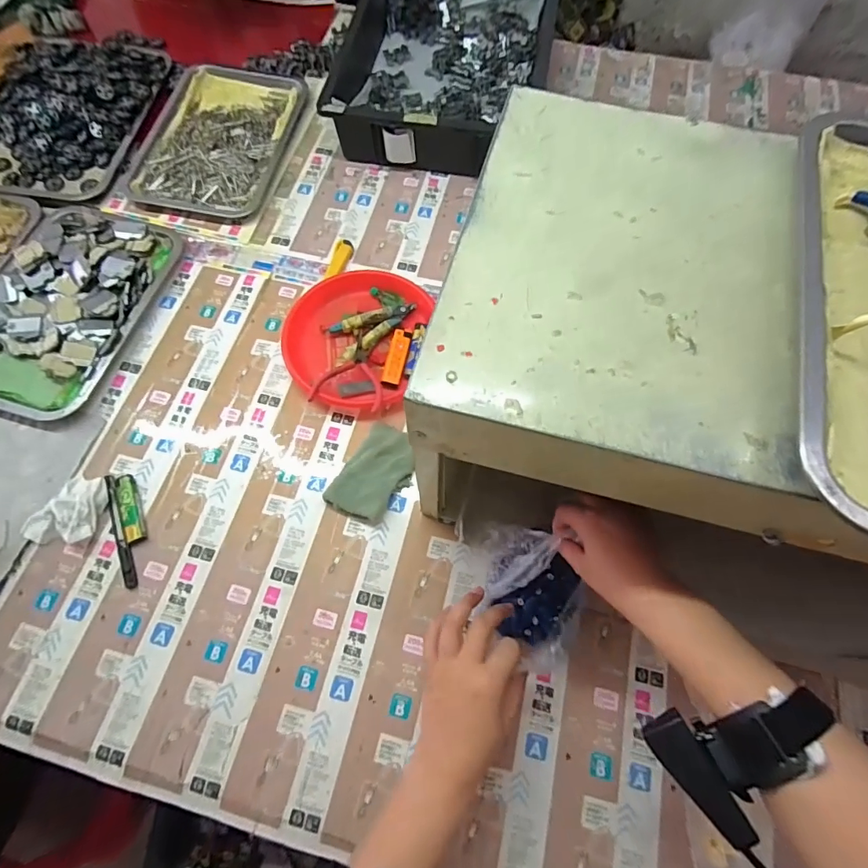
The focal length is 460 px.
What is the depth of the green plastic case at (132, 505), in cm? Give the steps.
Endpoints: (123, 474), (136, 544)
Real size: about 8.0 cm
Apparent size = sqrt((136 - 123)^2 + (544 - 474)^2) = 71 px
Distance from the camera = focal length * real size / apparent size = 460 * 8.0 / 71 = 51.8 cm
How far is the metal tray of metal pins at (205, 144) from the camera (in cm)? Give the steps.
Endpoints: (246, 71), (184, 213)
Real size: about 24.7 cm
Apparent size = sqrt((246 - 184)^2 + (213 - 71)^2) = 155 px
Distance from the camera = focal length * real size / apparent size = 460 * 24.7 / 155 = 73.3 cm
